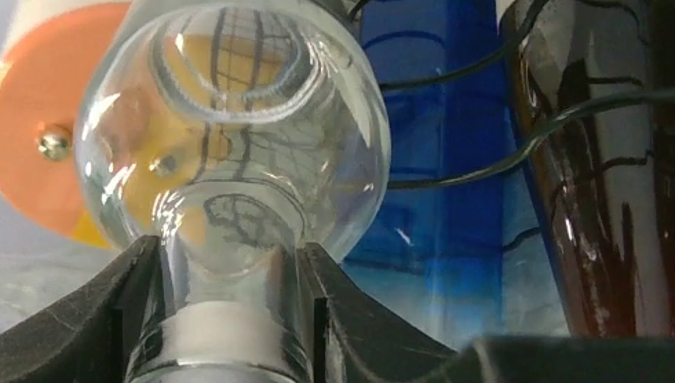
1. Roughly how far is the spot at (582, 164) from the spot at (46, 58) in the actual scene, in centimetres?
Roughly 27.4 centimetres.
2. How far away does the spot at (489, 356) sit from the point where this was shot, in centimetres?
The spot at (489, 356) sits about 3.6 centimetres away.
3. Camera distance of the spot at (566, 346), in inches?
It's roughly 1.4 inches from the lens.
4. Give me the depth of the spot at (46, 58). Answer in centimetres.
The camera is 31.6 centimetres from the spot at (46, 58).
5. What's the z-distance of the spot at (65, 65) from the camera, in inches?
Close to 12.7 inches.
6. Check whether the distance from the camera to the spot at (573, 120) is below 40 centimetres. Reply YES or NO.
YES
